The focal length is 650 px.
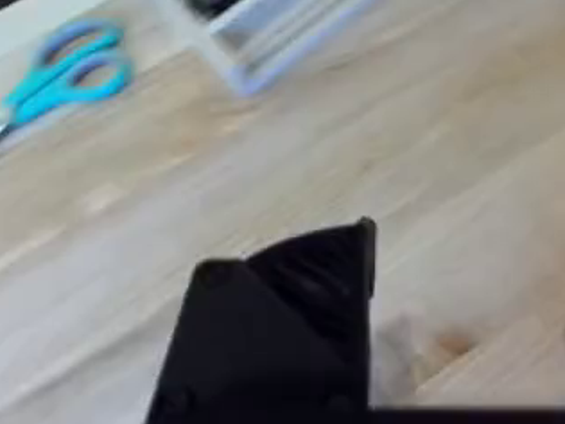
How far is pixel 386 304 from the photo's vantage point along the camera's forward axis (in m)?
0.418

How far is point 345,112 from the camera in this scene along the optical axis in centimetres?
47.0

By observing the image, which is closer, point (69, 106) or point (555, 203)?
point (555, 203)

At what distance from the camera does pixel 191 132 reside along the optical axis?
49.5cm

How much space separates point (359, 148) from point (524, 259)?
0.449 ft

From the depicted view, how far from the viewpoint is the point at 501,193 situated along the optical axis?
422mm

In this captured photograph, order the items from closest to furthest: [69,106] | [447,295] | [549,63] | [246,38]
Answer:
1. [447,295]
2. [549,63]
3. [246,38]
4. [69,106]

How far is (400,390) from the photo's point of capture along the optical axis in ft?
1.313

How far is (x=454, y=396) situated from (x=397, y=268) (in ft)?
0.282

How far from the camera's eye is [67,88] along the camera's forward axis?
0.529m

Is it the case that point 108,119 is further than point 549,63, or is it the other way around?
point 108,119

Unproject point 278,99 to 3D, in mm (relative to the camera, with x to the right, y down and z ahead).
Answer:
(-2, -83, 487)

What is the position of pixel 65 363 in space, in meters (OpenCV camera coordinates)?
(-0.140, 0.099, 0.460)

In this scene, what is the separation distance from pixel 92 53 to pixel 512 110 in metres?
0.326

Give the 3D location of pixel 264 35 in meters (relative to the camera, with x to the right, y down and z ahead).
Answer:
(-0.013, -0.133, 0.494)

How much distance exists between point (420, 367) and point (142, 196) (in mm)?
229

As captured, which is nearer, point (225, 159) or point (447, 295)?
point (447, 295)

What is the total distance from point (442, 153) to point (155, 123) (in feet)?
0.707

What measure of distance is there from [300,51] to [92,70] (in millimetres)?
166

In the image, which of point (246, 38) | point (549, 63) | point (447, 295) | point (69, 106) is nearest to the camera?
point (447, 295)

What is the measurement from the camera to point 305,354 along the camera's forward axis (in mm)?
132

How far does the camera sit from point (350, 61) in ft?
1.582

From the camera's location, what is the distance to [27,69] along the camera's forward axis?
55.2 cm
